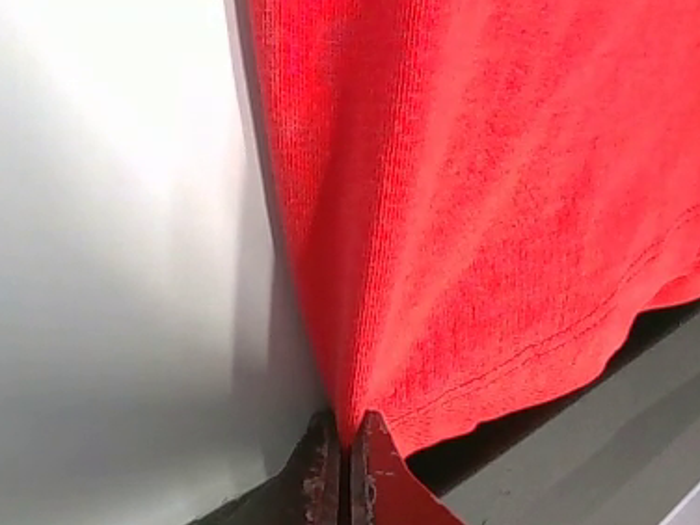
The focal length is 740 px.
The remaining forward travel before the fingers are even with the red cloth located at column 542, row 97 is 6.0 cm.
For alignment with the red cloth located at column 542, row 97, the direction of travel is right.
